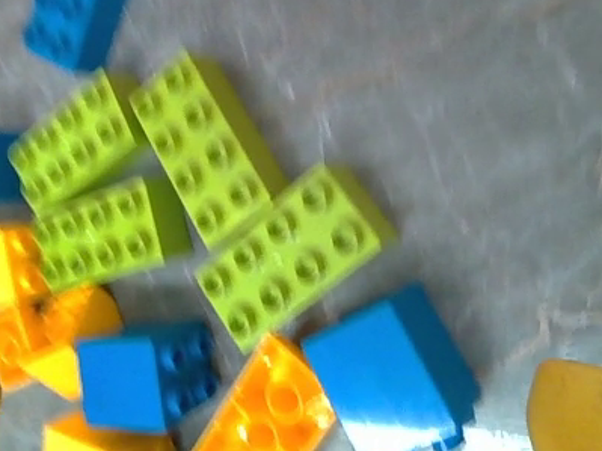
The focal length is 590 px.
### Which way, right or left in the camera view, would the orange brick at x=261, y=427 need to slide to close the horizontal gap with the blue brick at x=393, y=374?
right

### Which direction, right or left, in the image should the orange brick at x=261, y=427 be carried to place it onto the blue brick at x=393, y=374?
right

